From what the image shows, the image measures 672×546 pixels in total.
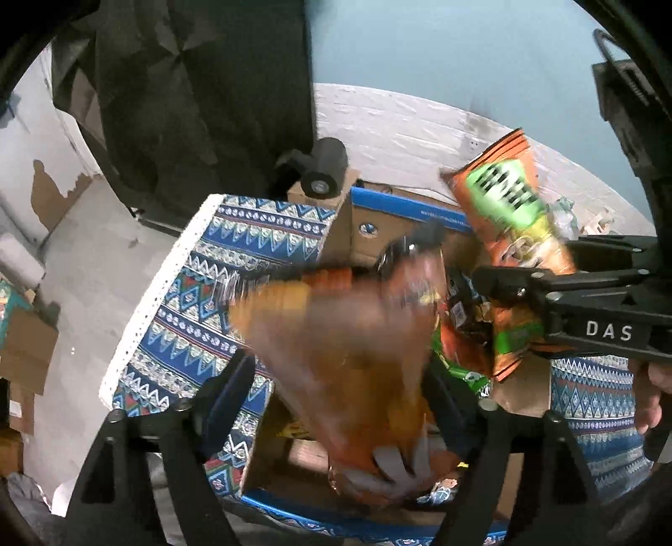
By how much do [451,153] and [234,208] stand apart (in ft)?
2.35

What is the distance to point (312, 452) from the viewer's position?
227 millimetres

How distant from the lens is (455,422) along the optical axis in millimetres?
69

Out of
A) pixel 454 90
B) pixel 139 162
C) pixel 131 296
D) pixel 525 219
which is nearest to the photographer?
pixel 525 219

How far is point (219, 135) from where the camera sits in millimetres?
421

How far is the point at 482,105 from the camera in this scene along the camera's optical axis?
537 millimetres

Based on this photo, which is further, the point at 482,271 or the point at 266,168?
the point at 266,168

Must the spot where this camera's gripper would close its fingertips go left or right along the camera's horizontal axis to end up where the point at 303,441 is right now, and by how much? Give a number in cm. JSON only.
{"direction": "left", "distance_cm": 3.3}

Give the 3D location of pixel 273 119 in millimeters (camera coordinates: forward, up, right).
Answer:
(561, 425, -159)

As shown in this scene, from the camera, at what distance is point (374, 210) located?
0.930 ft

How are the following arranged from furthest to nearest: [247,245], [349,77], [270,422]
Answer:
[349,77], [247,245], [270,422]

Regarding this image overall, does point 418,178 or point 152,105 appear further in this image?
point 418,178

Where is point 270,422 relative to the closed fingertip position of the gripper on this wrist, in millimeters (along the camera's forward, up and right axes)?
(26, -62, -44)

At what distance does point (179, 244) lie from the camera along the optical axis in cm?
36.2

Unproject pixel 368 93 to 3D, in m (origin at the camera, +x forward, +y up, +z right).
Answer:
(0.640, 0.592, 0.107)

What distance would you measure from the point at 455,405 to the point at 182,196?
2.251 ft

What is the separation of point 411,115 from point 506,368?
0.81 metres

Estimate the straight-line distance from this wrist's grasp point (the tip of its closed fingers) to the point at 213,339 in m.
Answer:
0.23

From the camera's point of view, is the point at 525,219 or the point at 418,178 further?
the point at 418,178

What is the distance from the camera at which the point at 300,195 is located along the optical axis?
2.597 ft

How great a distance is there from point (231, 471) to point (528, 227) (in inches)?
13.05

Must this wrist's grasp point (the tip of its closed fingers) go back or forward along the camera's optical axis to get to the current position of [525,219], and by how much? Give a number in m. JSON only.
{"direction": "back", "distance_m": 0.025}

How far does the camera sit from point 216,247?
368 mm

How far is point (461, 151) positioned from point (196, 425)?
0.92 meters

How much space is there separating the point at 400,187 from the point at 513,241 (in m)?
0.89

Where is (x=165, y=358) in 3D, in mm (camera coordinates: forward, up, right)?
(275, -100, -222)

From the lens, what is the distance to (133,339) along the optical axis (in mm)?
277
